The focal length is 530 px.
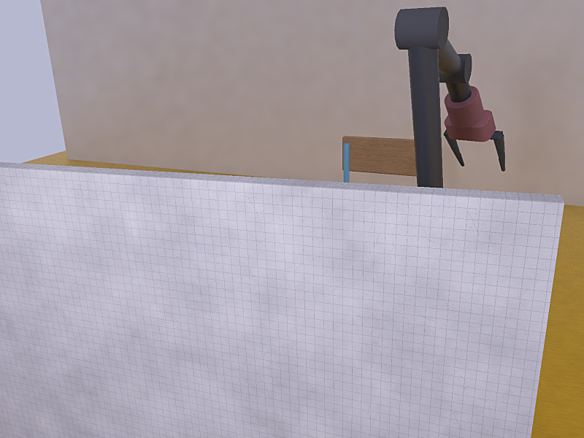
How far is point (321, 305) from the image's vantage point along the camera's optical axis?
477mm

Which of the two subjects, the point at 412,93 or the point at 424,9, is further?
the point at 412,93

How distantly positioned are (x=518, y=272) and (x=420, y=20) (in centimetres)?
44.7

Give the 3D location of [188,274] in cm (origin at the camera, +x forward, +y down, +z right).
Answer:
(51.6, 5.5, -10.1)

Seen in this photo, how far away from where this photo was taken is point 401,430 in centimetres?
49.1

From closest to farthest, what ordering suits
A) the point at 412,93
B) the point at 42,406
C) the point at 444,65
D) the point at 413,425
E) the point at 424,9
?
the point at 413,425 < the point at 42,406 < the point at 424,9 < the point at 412,93 < the point at 444,65

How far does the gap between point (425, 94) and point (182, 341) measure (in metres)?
0.502

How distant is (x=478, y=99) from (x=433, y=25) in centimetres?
41.5

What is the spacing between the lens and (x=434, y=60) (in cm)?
76.2

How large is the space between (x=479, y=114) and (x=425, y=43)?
0.420 meters

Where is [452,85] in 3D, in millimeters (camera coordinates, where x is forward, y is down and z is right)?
(1061, -269, 323)

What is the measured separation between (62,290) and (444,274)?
407 millimetres

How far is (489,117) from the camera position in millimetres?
1110

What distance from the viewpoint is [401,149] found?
2366mm

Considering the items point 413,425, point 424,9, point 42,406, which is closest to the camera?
point 413,425

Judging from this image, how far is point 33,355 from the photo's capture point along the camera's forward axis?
2.072 ft

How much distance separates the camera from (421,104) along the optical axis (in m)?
0.798

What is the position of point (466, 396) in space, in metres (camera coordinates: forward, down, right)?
(0.457, 0.153, 0.151)

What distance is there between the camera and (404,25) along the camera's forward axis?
73.8 cm

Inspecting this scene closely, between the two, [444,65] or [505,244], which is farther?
[444,65]

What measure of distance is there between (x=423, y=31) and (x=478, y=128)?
444 millimetres

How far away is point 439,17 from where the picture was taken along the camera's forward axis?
718mm
